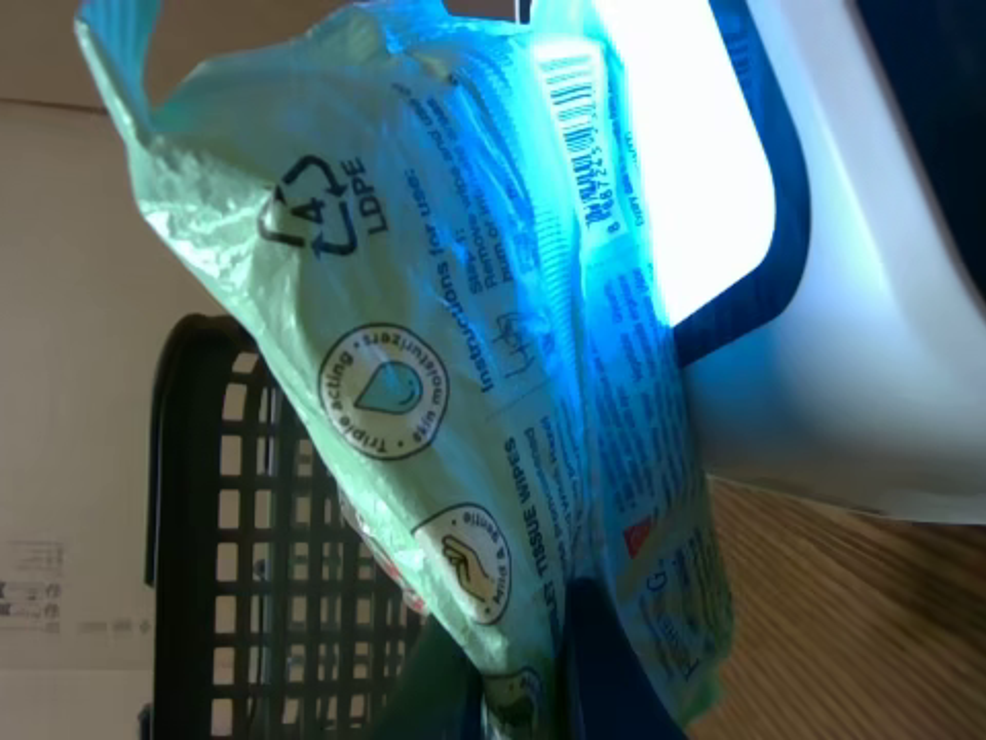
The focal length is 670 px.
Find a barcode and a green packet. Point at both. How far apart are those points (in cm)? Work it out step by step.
Barcode: at (572, 75), depth: about 9.0 cm
Green packet: at (389, 183), depth: about 6.9 cm
Difference in the image plane: about 2.9 cm
Depth difference = 9.0 - 6.9 = 2.1 cm
Straight-line distance = sqrt(difference in the image plane^2 + depth difference^2) = sqrt(2.9^2 + 2.1^2) = 3.6 cm
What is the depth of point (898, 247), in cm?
6.1
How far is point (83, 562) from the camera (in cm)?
89.4
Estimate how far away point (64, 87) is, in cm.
80.3
